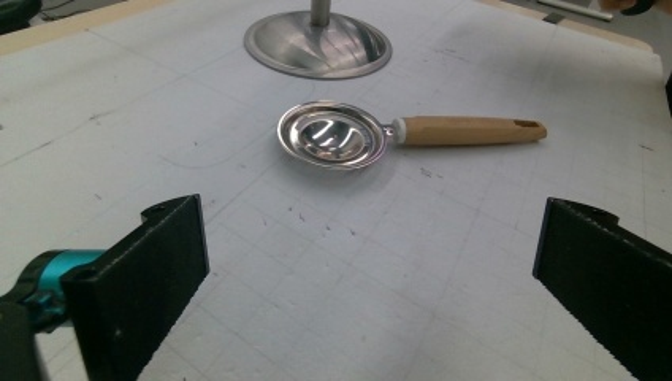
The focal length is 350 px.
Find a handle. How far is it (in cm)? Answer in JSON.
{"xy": [419, 130], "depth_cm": 23.7}
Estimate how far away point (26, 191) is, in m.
0.190
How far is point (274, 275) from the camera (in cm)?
17.1
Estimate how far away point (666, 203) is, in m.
0.237
